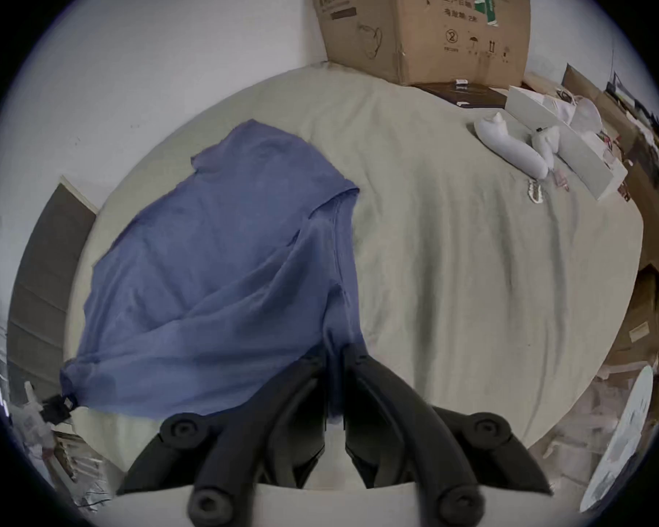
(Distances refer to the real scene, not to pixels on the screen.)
Between point (315, 199) and point (330, 88), the distance is 39.2 cm.
From the lens, point (299, 86) is about 43.6 cm away.
From the lens, point (478, 133) is about 20.9 cm away.
